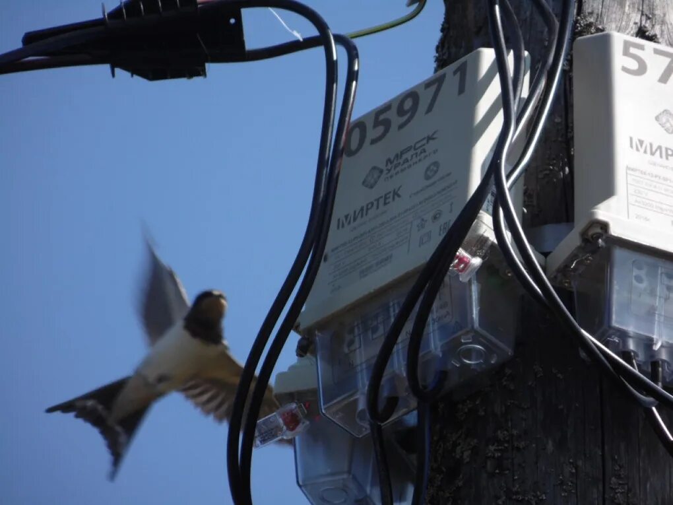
Could you estimate how far the clear terminal cover @ (445, 342) is from the camera (centimetres)? Just the number.
=> 83.8
Calculate the distance from the second white meter box @ (407, 227) to the clear terminal cover @ (445, 342). Measure in centimetres. Just the number.
=> 6.0
depth from camera for the point at (532, 275)
Measure in centimetres. Just the number.
=> 81.0
How far does the second white meter box @ (407, 227) lie from the point of view of this shot (centimetres)? Just the number.
=> 85.6
How far is the point at (503, 309) from me, looking through this camera (centimetres)? Just the number.
=> 84.8
Please verify whether the lens is less than 48 centimetres from the point at (497, 328).
=> no
